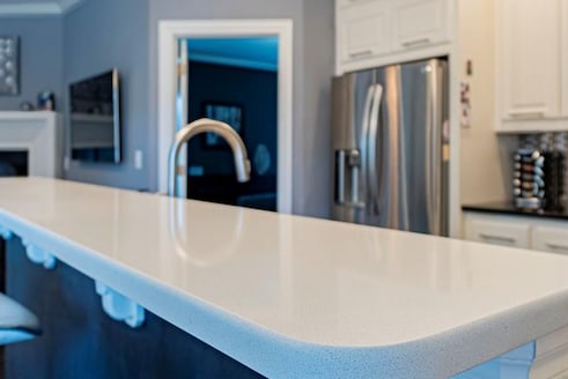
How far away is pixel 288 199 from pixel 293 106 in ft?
2.01

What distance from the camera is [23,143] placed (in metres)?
5.44

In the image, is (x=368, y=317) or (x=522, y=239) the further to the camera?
(x=522, y=239)

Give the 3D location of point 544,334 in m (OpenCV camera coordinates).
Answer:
(0.22, 0.12, 0.46)

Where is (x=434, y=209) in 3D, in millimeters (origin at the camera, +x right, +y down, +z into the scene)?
(833, 112, 3022)

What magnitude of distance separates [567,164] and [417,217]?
1.03 metres

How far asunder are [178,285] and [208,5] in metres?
3.44

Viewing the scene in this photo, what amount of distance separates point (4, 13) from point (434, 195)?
4.63m

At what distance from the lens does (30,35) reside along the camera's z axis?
5445 millimetres

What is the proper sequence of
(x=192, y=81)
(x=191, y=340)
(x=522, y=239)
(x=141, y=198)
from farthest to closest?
(x=192, y=81) > (x=522, y=239) > (x=141, y=198) > (x=191, y=340)

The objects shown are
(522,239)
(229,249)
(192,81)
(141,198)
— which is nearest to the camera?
(229,249)

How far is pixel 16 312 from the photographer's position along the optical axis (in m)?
1.45

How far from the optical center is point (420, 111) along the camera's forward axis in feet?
9.90

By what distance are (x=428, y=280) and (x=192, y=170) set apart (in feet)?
21.2

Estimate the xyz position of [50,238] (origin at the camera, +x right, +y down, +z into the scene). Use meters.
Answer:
(-0.34, 0.07, 0.82)

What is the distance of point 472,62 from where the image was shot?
120 inches

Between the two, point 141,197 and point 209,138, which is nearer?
point 141,197

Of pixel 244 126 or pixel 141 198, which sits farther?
pixel 244 126

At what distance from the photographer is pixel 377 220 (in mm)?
3228

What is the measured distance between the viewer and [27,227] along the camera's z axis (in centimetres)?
94

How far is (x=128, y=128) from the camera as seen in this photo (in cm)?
404

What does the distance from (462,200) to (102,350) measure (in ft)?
7.31

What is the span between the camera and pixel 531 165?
3.18 meters
